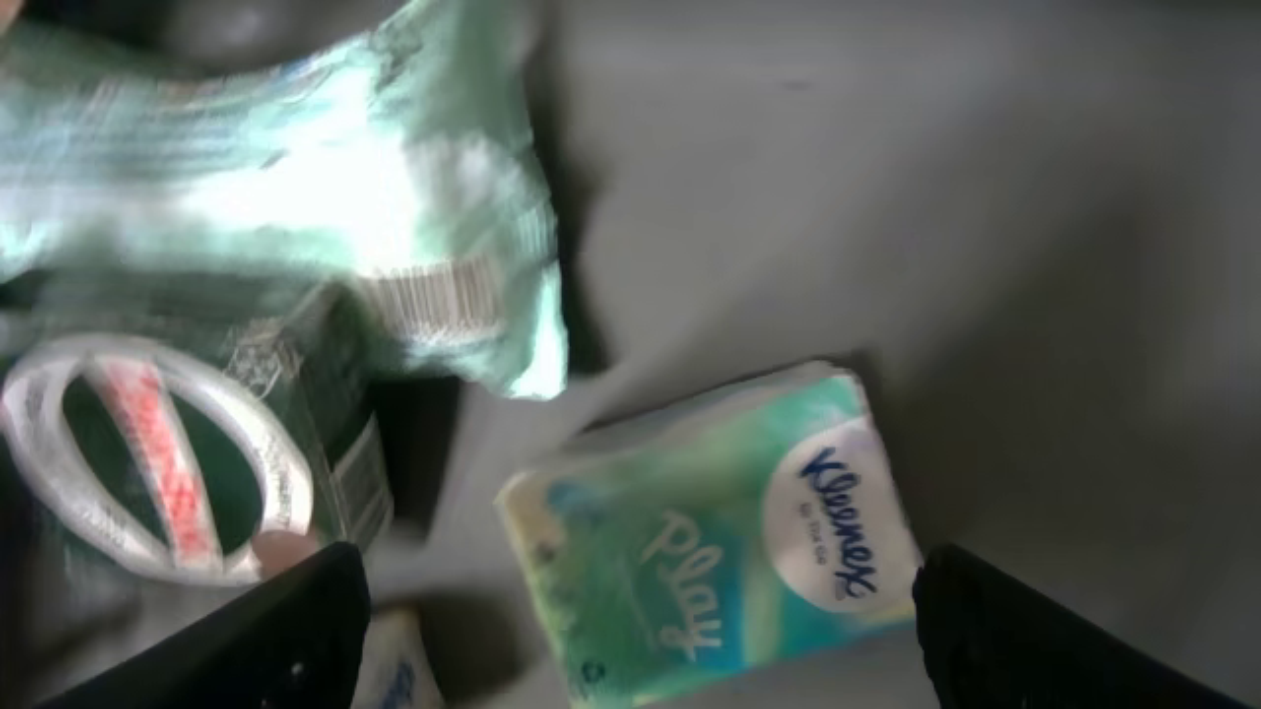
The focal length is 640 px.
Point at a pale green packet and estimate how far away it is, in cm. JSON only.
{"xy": [712, 534], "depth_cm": 12.2}
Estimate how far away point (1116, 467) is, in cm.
14.8
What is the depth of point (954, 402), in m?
0.148
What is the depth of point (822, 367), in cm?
14.8
